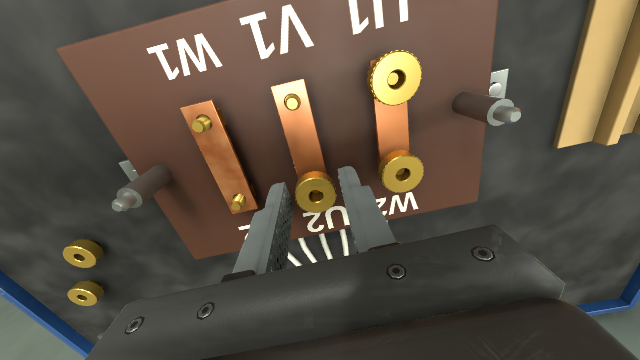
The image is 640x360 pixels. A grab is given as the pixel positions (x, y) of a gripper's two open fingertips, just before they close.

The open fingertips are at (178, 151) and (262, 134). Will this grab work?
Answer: Yes

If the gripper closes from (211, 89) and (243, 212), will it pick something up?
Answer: Yes

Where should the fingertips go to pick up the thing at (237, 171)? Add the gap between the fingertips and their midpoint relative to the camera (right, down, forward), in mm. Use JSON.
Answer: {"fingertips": [[197, 166], [257, 151]], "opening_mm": 43, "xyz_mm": [-64, -14, 157]}

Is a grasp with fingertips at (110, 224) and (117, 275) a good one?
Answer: No

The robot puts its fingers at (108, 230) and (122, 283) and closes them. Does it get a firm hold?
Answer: No

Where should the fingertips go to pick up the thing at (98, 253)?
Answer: [[63, 232], [114, 262]]

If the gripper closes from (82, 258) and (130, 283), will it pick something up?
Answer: No

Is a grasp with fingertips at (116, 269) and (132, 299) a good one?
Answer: No

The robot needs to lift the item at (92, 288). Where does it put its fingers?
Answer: [[66, 276], [114, 298]]

